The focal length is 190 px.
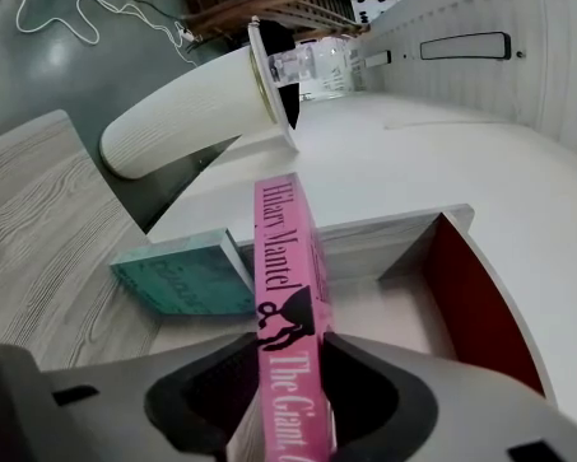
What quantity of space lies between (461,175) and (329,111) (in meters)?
1.904

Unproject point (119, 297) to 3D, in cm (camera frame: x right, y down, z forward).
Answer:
(-31.8, 12.0, 28.2)

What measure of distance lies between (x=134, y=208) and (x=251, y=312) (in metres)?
0.841

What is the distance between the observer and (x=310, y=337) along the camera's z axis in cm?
9.1

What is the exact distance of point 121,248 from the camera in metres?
0.309

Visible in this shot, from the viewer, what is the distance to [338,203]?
1.750 ft

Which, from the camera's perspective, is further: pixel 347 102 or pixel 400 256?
pixel 347 102

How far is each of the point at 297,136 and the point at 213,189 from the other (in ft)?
2.461

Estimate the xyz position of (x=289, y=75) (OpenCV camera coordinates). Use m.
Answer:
(0.002, -0.401, 0.426)

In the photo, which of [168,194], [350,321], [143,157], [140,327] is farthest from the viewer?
[168,194]

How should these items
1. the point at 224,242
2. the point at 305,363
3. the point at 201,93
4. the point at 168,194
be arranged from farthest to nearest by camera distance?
the point at 168,194
the point at 201,93
the point at 224,242
the point at 305,363

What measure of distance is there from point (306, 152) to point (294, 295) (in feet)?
3.205

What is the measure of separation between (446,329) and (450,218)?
0.160 metres

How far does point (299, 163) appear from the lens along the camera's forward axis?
852 millimetres

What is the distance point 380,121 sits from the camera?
1189 mm

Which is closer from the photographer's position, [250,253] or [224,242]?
[224,242]

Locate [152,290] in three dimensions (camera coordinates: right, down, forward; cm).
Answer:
(-25.5, 10.9, 30.8)

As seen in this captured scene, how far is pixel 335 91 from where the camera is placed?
4.452 meters

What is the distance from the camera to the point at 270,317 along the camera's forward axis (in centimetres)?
9.7

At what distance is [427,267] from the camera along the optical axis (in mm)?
273

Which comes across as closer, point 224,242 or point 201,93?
point 224,242

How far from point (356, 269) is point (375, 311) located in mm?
73

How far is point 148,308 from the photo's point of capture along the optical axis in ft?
1.112
